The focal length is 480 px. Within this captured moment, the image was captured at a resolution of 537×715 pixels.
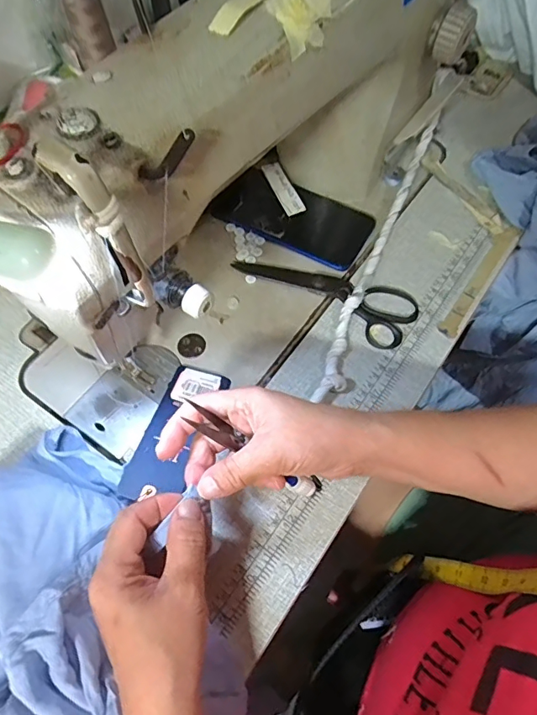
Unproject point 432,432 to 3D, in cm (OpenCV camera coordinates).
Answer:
(10.7, 4.9, 30.9)

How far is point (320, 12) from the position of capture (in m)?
0.29

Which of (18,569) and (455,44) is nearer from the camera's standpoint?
(18,569)

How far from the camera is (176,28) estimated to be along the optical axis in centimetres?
26.6

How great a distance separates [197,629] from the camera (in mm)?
250

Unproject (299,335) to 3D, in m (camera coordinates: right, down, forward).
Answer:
(0.028, -0.019, 0.430)

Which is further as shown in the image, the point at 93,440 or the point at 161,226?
the point at 93,440

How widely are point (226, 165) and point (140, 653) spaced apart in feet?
0.89

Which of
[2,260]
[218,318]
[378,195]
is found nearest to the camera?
[2,260]

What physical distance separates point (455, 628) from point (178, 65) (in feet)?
1.28

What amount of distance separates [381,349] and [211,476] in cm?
20.2

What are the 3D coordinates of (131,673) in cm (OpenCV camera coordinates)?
(-7.1, 16.4, 24.3)

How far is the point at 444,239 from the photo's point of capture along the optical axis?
0.48 meters

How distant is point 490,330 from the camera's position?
22.18 inches

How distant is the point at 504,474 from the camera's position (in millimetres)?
319

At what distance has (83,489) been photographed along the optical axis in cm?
33.7

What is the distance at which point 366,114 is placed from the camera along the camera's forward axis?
0.42 m

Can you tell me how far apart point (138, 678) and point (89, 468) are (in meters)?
0.16

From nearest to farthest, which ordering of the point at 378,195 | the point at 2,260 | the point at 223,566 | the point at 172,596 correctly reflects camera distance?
the point at 2,260, the point at 172,596, the point at 223,566, the point at 378,195

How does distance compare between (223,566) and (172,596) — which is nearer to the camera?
(172,596)

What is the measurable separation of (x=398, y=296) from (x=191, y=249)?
0.677 feet

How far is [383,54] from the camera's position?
14.76 inches

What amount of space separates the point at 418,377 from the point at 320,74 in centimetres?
24.2
